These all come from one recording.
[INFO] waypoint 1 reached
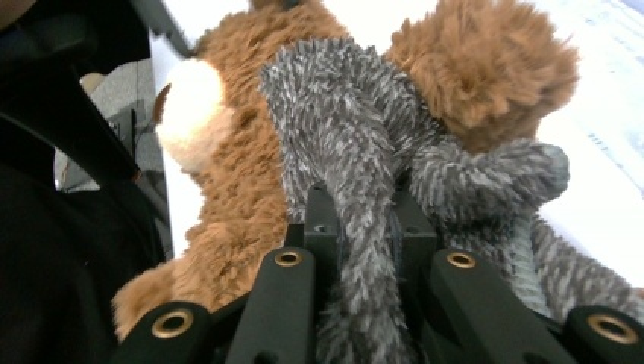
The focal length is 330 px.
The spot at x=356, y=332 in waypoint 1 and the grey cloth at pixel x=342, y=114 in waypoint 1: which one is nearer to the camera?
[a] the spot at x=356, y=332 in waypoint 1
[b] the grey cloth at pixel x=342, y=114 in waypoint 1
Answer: a
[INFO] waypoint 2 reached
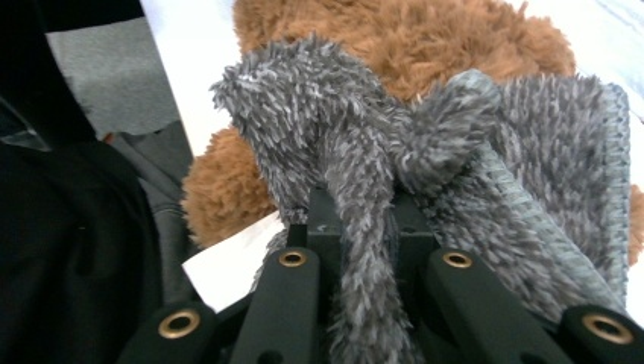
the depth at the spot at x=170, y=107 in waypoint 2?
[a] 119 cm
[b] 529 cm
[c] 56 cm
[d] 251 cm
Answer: a
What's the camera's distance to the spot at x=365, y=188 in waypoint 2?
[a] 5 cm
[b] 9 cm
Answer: b
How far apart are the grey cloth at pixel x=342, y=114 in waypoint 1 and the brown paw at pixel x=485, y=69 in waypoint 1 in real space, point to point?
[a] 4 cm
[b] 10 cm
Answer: a
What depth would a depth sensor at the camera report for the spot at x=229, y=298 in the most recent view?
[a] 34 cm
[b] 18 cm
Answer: b
